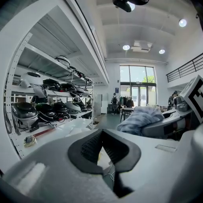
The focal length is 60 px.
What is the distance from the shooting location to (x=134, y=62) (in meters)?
4.300

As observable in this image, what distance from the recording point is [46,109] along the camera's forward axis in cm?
66.8

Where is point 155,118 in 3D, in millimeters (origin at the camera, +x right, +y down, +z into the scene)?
(136, 44, 117)

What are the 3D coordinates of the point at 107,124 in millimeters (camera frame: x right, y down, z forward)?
(273, 1016, 2550)

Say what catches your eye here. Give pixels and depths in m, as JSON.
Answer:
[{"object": "cloth", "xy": [139, 118], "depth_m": 0.125}]

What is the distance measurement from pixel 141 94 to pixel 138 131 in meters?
5.802

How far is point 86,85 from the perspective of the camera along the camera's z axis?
1.406 meters

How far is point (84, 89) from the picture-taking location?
1.356 meters

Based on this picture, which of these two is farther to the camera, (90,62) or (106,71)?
(106,71)

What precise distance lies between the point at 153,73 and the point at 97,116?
638.1cm

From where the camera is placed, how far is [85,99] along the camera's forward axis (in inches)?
219.24

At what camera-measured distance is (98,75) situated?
10.751 feet

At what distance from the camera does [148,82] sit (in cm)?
445.9

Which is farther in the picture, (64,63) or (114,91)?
(114,91)

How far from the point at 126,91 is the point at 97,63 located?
3.782 meters

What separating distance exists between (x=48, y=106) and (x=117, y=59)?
5574mm

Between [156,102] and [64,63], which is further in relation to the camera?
[156,102]

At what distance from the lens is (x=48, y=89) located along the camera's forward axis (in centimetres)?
58.5
